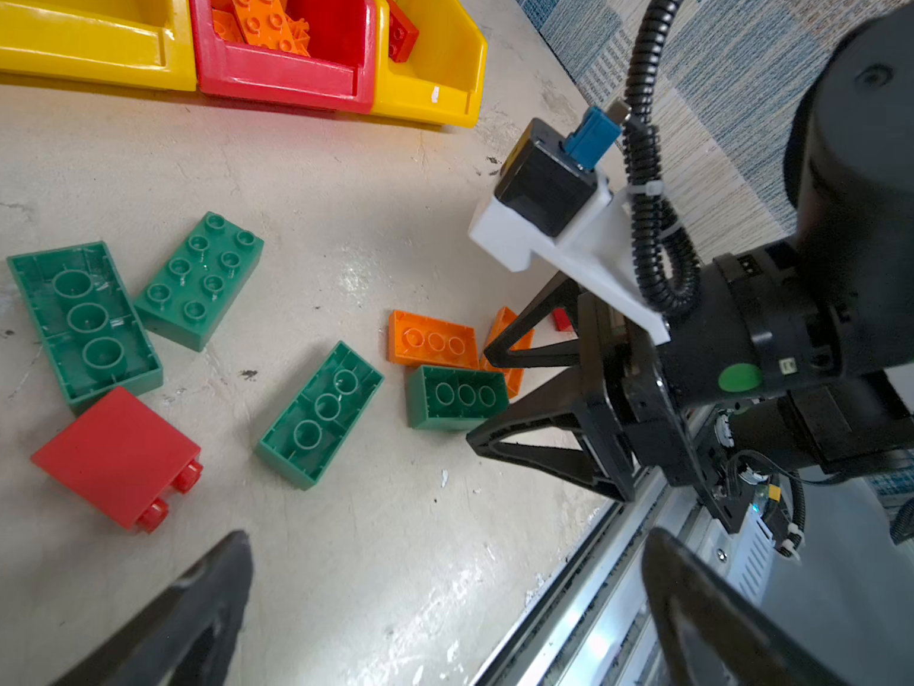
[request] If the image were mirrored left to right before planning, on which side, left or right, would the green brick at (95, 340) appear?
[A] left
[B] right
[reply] [B] right
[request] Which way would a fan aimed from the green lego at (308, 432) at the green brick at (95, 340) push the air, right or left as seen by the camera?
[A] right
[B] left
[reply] [B] left
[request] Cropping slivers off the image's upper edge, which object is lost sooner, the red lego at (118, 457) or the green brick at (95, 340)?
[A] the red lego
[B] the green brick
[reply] [B] the green brick
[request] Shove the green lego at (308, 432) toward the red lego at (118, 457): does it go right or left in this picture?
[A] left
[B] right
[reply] [A] left
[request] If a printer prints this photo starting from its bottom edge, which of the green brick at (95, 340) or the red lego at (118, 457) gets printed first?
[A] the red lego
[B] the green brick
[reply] [A] the red lego
